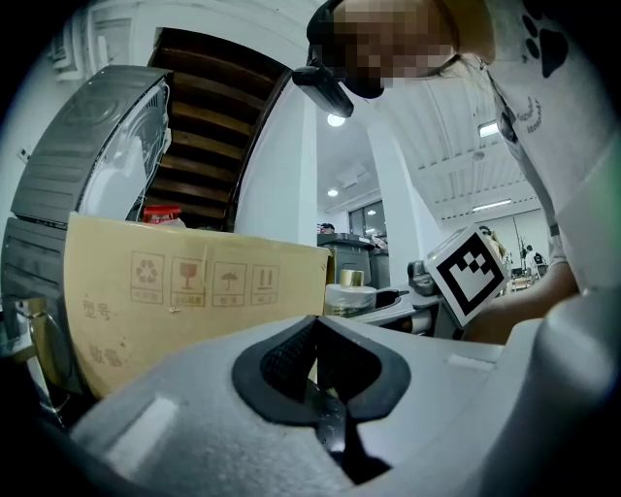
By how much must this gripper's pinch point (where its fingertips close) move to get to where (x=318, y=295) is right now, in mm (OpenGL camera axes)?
(8, -62, -218)

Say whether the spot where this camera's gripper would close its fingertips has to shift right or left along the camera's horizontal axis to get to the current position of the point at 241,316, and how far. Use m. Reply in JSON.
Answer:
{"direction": "left", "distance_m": 0.123}

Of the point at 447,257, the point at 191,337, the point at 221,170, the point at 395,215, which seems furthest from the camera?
the point at 221,170

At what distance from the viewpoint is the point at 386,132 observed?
1146 mm

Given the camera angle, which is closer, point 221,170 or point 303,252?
point 303,252

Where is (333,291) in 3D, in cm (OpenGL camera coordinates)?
(2.4, -5.2, -16.2)

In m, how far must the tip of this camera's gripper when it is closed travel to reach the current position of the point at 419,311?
0.091

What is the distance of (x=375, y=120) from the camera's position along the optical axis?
120.6 centimetres

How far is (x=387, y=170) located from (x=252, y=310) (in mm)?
1440

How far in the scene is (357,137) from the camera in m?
3.710

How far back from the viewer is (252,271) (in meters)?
0.228

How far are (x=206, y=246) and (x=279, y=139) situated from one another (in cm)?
113.9

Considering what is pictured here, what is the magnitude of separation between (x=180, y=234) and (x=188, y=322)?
127 millimetres

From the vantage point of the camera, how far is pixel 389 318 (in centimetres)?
10.9

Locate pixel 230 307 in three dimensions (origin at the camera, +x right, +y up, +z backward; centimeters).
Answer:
(-12.7, -9.6, -20.1)

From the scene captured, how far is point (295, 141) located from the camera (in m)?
0.727

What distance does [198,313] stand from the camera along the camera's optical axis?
17.0 centimetres

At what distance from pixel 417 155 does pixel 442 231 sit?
4028 mm

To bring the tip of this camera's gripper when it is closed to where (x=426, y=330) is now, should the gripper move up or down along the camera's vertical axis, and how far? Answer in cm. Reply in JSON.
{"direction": "down", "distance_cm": 2.9}

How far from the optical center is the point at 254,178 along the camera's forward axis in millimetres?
1433

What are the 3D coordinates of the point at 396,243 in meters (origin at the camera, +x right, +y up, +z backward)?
(0.656, 0.021, -1.045)

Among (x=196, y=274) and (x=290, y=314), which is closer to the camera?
(x=196, y=274)

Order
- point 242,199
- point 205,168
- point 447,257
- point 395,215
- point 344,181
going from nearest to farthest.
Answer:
point 447,257
point 395,215
point 205,168
point 242,199
point 344,181

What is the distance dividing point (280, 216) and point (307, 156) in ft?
1.078

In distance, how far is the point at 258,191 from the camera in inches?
46.45

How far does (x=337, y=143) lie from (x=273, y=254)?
197.56 inches

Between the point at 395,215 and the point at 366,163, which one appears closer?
the point at 395,215
